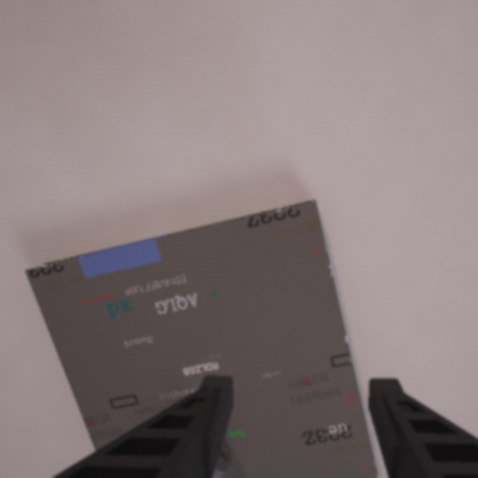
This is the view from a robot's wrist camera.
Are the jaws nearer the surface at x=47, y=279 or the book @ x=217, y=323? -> Among the surface at x=47, y=279 and the book @ x=217, y=323, the end effector's fingertips are closer to the book @ x=217, y=323.
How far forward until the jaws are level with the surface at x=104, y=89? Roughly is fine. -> The forward distance from the fingertips along the approach axis to the surface at x=104, y=89 is 73 mm.
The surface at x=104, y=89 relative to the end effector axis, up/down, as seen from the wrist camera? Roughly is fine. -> The gripper-frame vertical offset from the gripper line to the surface at x=104, y=89 comes out to 116 mm up.
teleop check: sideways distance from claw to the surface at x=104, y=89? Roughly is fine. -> The sideways correction needed to align the end effector with the surface at x=104, y=89 is 98 mm to the left.
